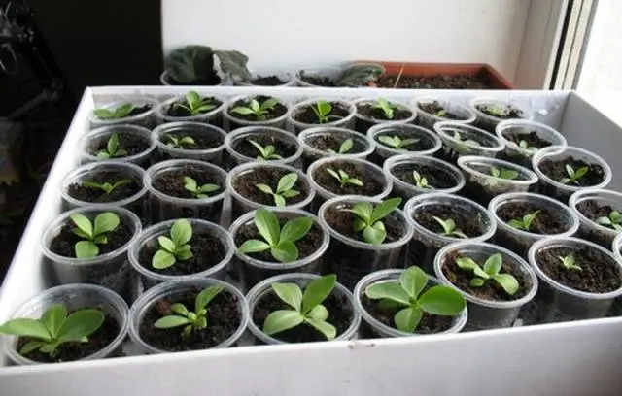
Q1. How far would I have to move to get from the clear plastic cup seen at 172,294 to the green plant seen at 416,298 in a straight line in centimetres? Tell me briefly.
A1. Looks like 15.2 cm.

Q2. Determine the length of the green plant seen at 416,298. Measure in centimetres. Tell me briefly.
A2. That's around 6.1 cm.

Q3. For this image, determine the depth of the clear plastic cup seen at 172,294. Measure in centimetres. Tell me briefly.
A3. The camera is 59.1 cm from the clear plastic cup seen at 172,294.

